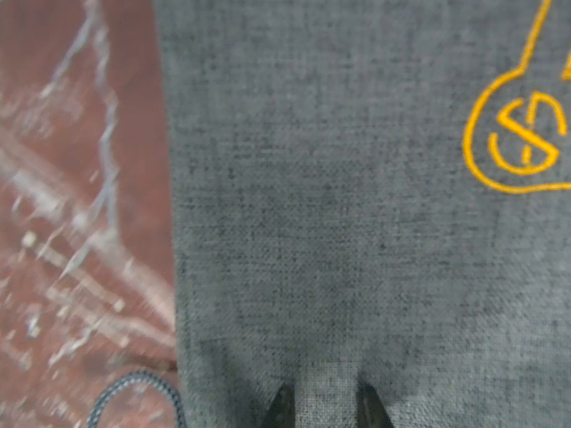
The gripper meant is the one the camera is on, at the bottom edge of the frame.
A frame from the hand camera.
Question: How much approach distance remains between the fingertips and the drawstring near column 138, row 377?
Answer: 0.008 m

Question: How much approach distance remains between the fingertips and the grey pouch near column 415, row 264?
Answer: 0.008 m

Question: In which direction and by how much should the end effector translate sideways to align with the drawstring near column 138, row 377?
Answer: 0.062 m to the left

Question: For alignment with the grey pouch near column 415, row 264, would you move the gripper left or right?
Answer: right

